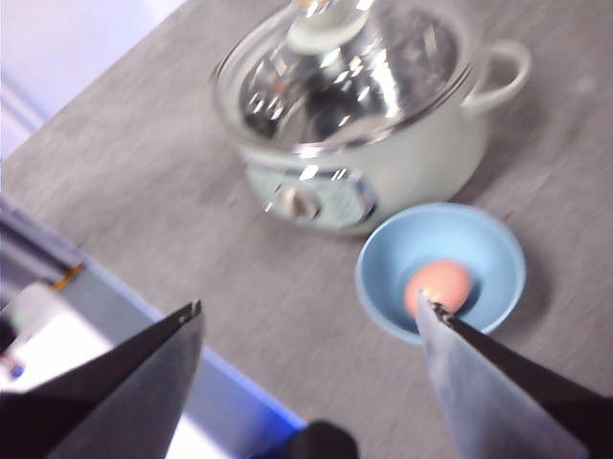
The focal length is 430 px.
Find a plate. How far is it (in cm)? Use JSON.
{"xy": [480, 245], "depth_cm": 35.7}
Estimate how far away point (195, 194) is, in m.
0.549
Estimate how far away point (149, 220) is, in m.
0.545
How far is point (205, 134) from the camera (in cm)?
61.7
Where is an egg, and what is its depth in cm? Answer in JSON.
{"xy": [439, 283], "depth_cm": 34.0}
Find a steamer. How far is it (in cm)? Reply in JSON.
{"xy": [383, 163], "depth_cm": 33.0}
